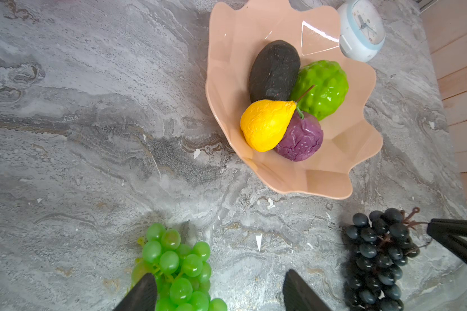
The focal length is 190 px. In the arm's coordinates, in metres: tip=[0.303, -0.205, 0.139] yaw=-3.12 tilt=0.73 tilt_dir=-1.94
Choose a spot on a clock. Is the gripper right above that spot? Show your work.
Clock: pixel (362, 35)
Going straight down, the gripper lands at: (185, 250)
Error right in the picture: about 0.294 m
Error up in the picture: about 0.313 m
Picture right, in the arm's axes = (cos(yaw), sin(yaw)) = (cos(-3.12), sin(-3.12)) = (-1.000, -0.022)
Picture up, in the arm's axes = (-sin(yaw), cos(yaw)) = (0.022, -1.000)
Move = error right * picture right + error up * picture up = 0.294 * (-1.000, -0.022) + 0.313 * (0.022, -1.000) = (-0.287, -0.319) m
Target = tip + move = (0.303, -0.205) + (-0.287, -0.319) = (0.016, -0.524) m
Distance to move = sqrt((-0.287)^2 + (-0.319)^2) = 0.429 m
Lined up (within 0.02 m)? 0.429 >= 0.02, so no
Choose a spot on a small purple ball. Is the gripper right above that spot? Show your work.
Small purple ball: pixel (301, 142)
Going straight down, the gripper lands at: (185, 250)
Error right in the picture: about 0.128 m
Error up in the picture: about 0.108 m
Picture right, in the arm's axes = (cos(yaw), sin(yaw)) = (cos(-3.12), sin(-3.12)) = (-1.000, -0.022)
Picture up, in the arm's axes = (-sin(yaw), cos(yaw)) = (0.022, -1.000)
Move = error right * picture right + error up * picture up = 0.128 * (-1.000, -0.022) + 0.108 * (0.022, -1.000) = (-0.126, -0.111) m
Target = tip + move = (0.303, -0.205) + (-0.126, -0.111) = (0.177, -0.316) m
Distance to move = sqrt((-0.126)^2 + (-0.111)^2) = 0.168 m
Lined up (within 0.02 m)? 0.168 >= 0.02, so no
